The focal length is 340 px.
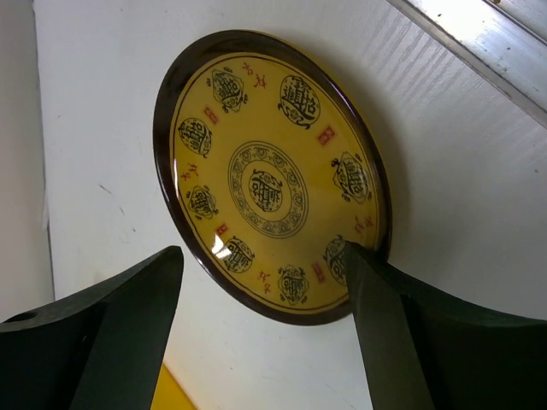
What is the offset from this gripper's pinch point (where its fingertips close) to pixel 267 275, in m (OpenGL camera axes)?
(0.000, -0.021, -0.051)

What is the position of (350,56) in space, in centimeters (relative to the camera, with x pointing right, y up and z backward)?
(2.9, 5.8, -12.9)

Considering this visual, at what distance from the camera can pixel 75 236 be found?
44.8cm

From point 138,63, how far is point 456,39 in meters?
0.19

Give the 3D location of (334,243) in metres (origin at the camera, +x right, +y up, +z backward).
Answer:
(0.028, -0.017, -0.161)

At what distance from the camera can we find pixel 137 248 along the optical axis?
33.0 centimetres

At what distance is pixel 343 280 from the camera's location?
16.1cm

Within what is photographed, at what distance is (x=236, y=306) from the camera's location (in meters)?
0.25

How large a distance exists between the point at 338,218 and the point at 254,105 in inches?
2.58

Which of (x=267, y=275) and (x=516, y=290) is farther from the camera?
(x=267, y=275)

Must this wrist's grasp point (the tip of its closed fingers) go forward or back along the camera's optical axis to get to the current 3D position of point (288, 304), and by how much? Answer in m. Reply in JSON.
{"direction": "forward", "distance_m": 0.042}

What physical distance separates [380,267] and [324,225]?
53 mm

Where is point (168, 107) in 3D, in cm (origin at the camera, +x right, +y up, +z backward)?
(-5.9, 5.6, -18.7)

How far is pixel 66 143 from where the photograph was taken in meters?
0.35

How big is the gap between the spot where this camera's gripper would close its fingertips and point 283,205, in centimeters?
3.3

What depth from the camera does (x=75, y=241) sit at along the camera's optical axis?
0.46 m

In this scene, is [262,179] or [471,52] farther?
[262,179]

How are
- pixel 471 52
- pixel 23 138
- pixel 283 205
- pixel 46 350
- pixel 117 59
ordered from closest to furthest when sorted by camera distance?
pixel 46 350 → pixel 471 52 → pixel 283 205 → pixel 117 59 → pixel 23 138

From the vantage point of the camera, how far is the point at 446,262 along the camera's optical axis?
13.6cm

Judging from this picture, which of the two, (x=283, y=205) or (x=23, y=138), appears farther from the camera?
(x=23, y=138)

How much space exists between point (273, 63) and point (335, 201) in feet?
0.21

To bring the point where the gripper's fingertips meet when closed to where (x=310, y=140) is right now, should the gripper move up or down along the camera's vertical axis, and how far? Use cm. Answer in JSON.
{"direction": "up", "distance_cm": 4.8}

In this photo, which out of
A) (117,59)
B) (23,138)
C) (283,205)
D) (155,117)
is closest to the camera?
(283,205)

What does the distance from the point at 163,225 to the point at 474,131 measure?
0.23 metres

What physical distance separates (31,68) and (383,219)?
37.9 cm

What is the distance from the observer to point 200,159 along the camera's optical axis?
7.89 inches

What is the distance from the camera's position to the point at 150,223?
29.1 cm
